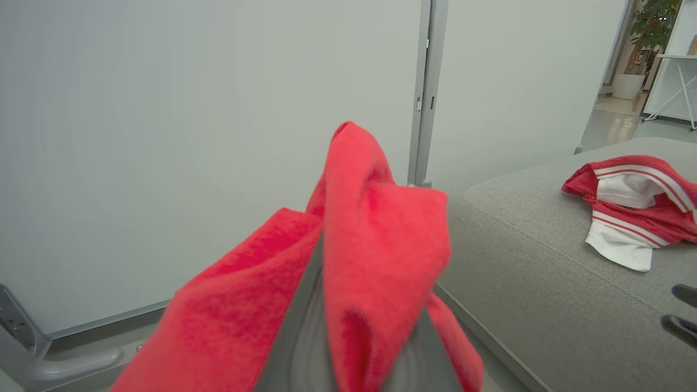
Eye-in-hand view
### Please verify whether the lens is less than 1 m from point (483, 331). Answer yes or no.
Yes.

### How far from the camera would you say point (95, 104) is? Round it.
Approximately 0.43 m.

### So how far away from us is point (647, 227) in this picture? Round it.
Approximately 0.36 m.

### Is point (109, 238) less than 0.91 m away from where the picture was taken? Answer yes or no.
Yes.

### Which lies at a shorter distance from the camera: point (491, 51) or point (490, 312)?
Point (490, 312).

